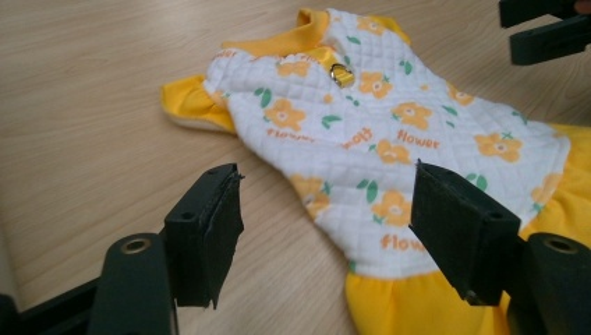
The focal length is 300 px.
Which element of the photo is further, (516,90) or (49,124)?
(516,90)

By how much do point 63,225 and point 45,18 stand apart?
0.243 metres

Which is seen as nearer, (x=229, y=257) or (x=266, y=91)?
(x=229, y=257)

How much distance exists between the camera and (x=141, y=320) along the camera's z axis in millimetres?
48

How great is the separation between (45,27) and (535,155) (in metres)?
0.414

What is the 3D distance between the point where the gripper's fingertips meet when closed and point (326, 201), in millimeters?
62

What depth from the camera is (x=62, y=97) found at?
222 millimetres

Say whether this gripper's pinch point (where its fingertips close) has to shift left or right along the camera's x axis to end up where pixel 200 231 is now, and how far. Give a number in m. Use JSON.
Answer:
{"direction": "left", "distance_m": 0.032}

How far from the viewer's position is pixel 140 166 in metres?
0.188

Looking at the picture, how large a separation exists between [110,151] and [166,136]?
0.116 ft

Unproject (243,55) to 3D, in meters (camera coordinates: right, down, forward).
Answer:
(-0.040, -0.088, 0.238)

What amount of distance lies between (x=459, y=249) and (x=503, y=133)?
170 mm

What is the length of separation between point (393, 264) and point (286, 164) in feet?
0.257

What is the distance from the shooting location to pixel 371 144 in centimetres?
19.5

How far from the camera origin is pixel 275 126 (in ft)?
0.642

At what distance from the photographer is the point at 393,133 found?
20.5cm

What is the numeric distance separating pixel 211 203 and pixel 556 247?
78 mm

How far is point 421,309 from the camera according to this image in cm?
13.5

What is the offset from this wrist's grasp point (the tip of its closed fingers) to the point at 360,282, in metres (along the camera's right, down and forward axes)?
(0.022, 0.050, 0.035)

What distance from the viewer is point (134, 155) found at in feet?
0.634

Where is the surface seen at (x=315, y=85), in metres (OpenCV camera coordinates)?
(0.016, -0.059, 0.220)

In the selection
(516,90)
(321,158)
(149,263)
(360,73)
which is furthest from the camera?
(516,90)

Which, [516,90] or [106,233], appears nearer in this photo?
[106,233]

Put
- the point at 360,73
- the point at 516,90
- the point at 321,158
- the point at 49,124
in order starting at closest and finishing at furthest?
1. the point at 321,158
2. the point at 49,124
3. the point at 360,73
4. the point at 516,90

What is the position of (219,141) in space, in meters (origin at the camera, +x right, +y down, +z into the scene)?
(-0.051, -0.017, 0.207)

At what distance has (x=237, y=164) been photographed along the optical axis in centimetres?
19.6

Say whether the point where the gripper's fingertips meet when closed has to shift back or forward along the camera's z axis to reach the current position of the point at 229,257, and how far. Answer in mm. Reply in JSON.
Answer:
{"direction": "back", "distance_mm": 23}
